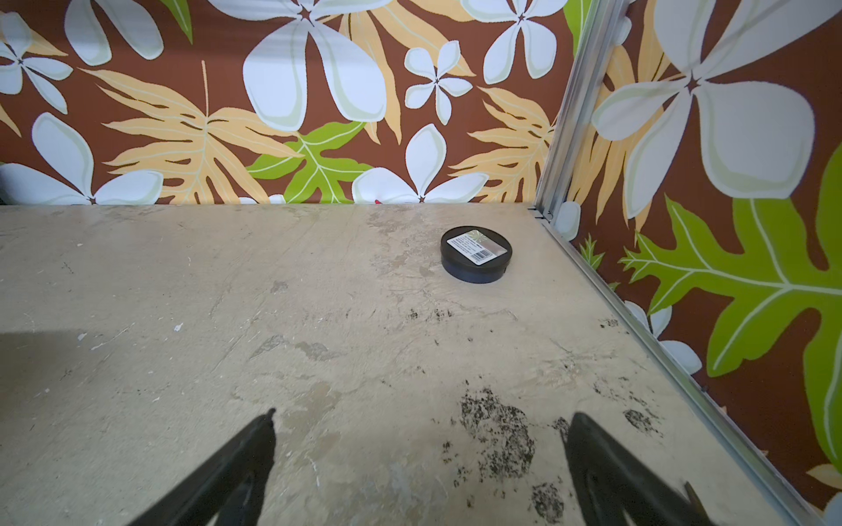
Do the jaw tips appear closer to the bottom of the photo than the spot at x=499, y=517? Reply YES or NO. NO
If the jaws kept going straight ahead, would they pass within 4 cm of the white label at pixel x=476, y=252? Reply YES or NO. NO
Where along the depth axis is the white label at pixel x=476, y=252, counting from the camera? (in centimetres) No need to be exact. About 33 cm
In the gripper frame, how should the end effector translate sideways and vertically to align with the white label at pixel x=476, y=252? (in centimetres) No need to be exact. 6 cm to the right, then 5 cm down
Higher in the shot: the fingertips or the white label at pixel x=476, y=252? The white label at pixel x=476, y=252
